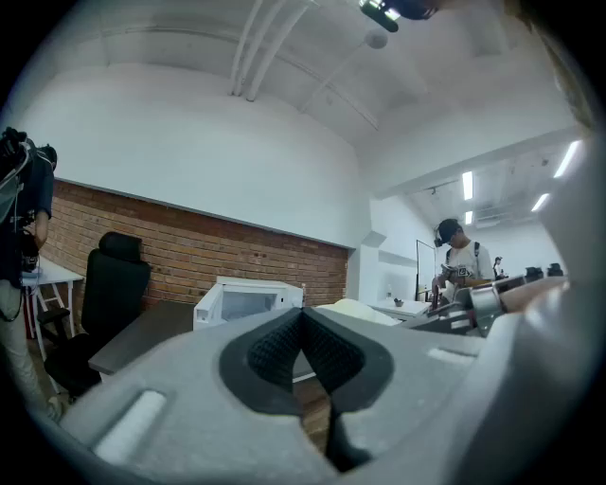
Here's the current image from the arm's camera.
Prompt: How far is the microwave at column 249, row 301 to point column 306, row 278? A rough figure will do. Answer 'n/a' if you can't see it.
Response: Approximately 0.7 meters.

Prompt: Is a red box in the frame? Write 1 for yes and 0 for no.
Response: 0

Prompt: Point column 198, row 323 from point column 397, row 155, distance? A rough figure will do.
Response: Approximately 2.3 meters.

